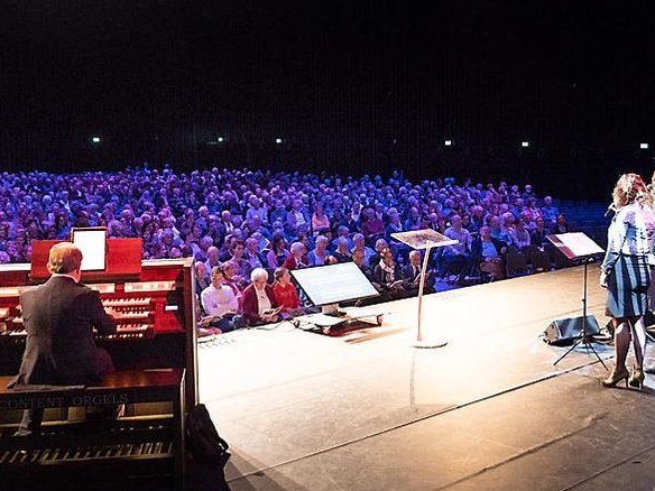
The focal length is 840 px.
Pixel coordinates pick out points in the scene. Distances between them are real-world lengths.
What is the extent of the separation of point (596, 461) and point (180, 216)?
10.6m

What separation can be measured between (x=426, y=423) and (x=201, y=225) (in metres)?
6.36

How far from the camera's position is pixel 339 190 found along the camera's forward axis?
15.3m

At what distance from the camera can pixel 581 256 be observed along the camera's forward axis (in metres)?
5.75

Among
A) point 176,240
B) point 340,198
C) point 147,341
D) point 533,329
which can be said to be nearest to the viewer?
point 147,341

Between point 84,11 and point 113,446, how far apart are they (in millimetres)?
21526

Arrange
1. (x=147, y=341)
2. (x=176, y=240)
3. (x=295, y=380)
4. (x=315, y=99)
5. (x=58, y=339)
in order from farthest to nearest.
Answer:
(x=315, y=99)
(x=176, y=240)
(x=295, y=380)
(x=147, y=341)
(x=58, y=339)

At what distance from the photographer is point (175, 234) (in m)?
9.53

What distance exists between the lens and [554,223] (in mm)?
11730

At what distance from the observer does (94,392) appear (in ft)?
13.2

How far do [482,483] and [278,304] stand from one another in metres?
3.93

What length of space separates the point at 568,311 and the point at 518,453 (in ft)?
12.1

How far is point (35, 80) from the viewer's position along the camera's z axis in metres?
24.2

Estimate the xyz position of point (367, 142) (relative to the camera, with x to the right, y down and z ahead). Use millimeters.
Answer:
(1066, -2725, 22369)

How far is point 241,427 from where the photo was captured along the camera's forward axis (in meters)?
4.89

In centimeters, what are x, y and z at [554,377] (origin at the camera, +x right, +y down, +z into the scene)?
(154, 90, 563)

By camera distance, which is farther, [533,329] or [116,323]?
[533,329]

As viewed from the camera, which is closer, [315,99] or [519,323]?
[519,323]

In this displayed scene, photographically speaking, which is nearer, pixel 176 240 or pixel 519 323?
pixel 519 323

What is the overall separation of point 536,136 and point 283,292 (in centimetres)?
1224

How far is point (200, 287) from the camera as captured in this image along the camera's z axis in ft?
25.9

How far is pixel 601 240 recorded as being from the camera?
1279 centimetres

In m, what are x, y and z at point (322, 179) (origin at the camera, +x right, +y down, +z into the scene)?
(-0.12, -1.77, 22.84)
